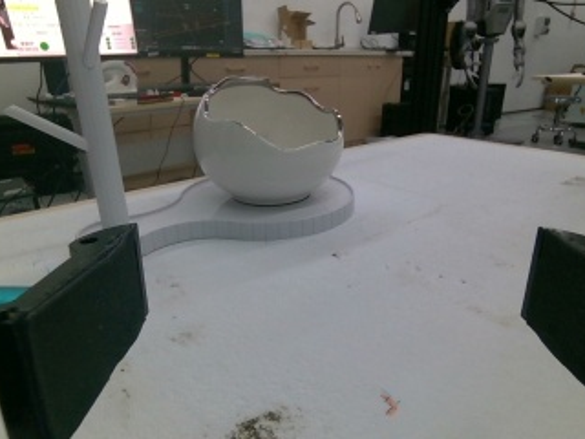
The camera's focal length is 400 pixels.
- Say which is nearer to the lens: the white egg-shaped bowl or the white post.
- The white post
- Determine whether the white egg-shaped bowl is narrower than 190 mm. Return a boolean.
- True
